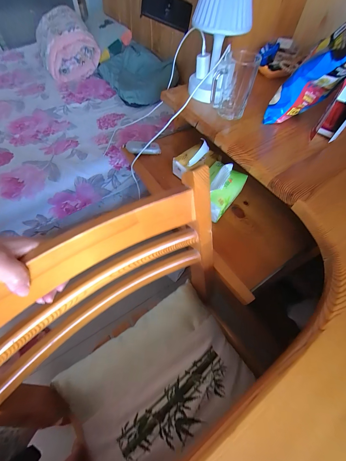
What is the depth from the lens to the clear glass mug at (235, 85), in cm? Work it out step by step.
Edges: (245, 50), (223, 118)
Real size across the line of sight ≈ 17.1 cm
Size in the image = √((245 - 223)² + (118 - 50)²) = 71 px
Focal length ≈ 200 px
Depth = focal length · real size / size in the image = 200 · 17.1 / 71 = 48.2 cm
